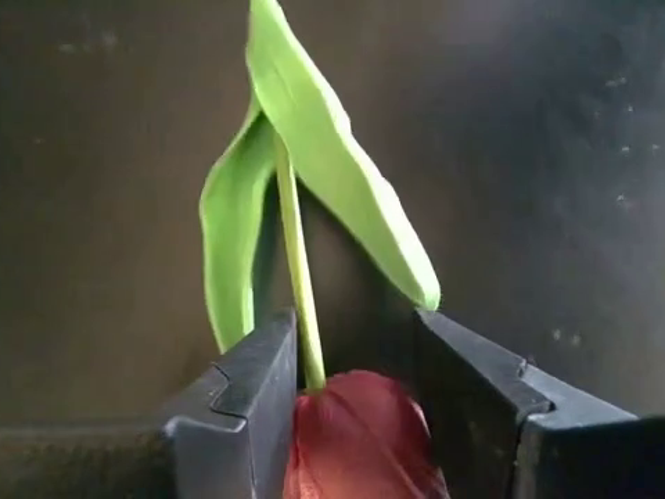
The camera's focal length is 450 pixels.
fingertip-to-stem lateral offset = left: 1.7 cm
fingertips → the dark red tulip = 3.3 cm
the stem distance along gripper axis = 0.5 cm
